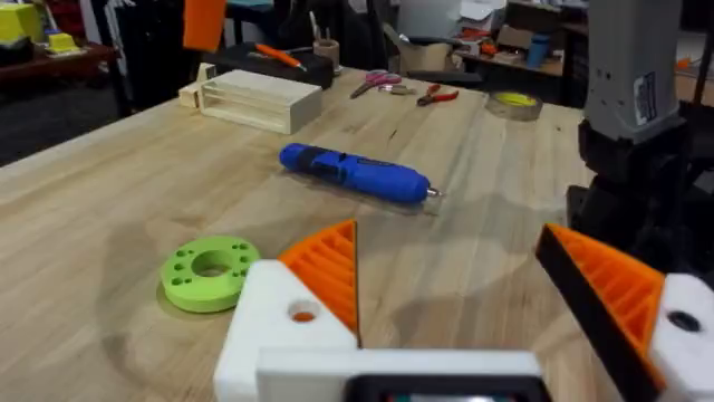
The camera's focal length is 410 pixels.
- the surface at 570,219 depth estimate: 49.6 cm
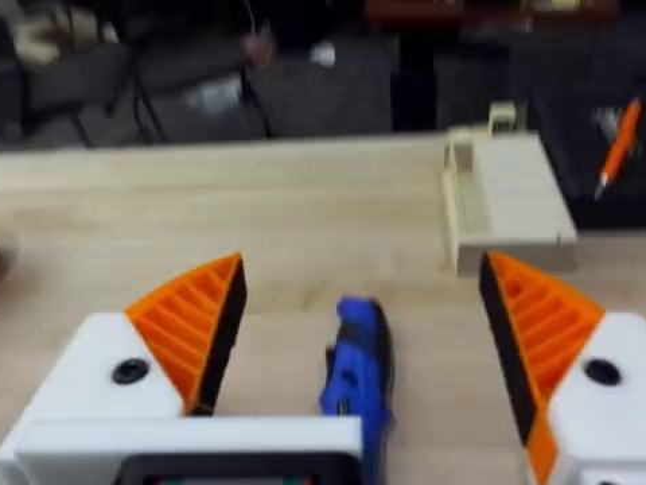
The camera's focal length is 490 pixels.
- the surface at 271,97 depth estimate: 276.8 cm
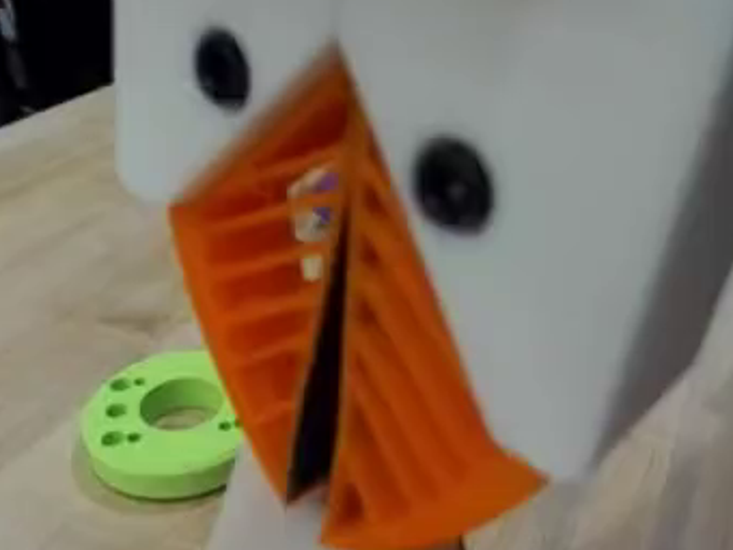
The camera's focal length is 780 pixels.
- the surface at 471,37 depth estimate: 8.8 cm
